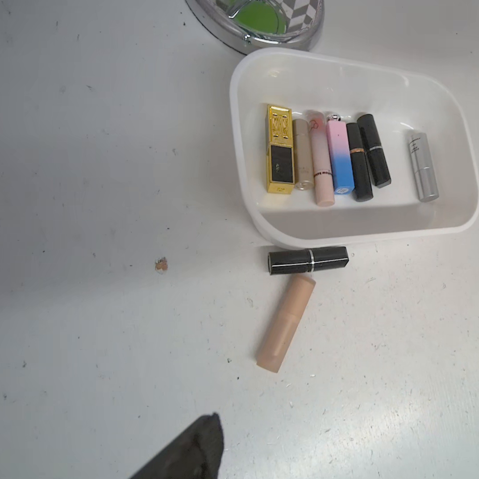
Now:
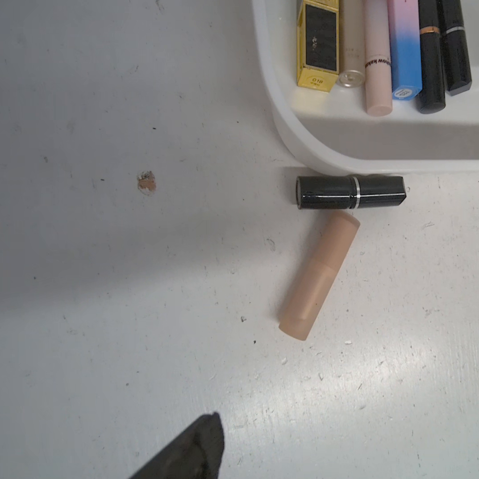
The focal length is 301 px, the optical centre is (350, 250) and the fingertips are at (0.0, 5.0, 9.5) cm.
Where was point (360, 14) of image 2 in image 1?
[308, 146]
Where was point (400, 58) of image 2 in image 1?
[337, 170]
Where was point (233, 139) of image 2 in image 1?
[223, 231]
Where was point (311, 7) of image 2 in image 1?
[275, 146]
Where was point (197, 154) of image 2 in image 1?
[196, 242]
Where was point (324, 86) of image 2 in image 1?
[285, 191]
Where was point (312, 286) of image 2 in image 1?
[281, 330]
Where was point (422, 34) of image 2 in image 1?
[352, 153]
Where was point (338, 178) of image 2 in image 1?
[298, 251]
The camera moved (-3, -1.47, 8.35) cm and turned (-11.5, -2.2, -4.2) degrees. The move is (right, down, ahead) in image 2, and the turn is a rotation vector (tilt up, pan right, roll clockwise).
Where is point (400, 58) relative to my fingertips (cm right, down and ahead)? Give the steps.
Match in image 1: (337, 170)
Lens distortion: small
Corrected for the turn = (337, 170) rotated by (11.5, 2.2, 4.2) degrees = (357, 100)
Parallax in x = 357 - 400 = -43 px
Pixels from centre = 357 - 350 = 7 px
Depth = (focal length * move right - pixels from centre * move ahead) / parallax = (301 * (-3) - 7 * 8.35) / (-43) = (-903 - 58.45) / (-43) = -961.45 / (-43) = 22.4 cm
Right of the camera ~ 3.7 cm
Down from the camera ~ -13.5 cm
Offset = (right, down, depth) - fingertips = (3.7, -13.5, 22.4) - (0.0, 5.0, 9.5) = (3.7, -18.5, 12.9) cm
Is that point where the fingertips would close? no
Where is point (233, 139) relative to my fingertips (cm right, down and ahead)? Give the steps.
Match in image 1: (223, 231)
Lens distortion: small, but non-square pixels can throw off triangulation
Depth ~ 19.9 cm
Right of the camera ~ -7.8 cm
Down from the camera ~ -6.9 cm
Offset = (right, down, depth) - fingertips = (-7.8, -6.9, 19.9) - (0.0, 5.0, 9.5) = (-7.8, -11.9, 10.4) cm
Is that point where the fingertips would close? no
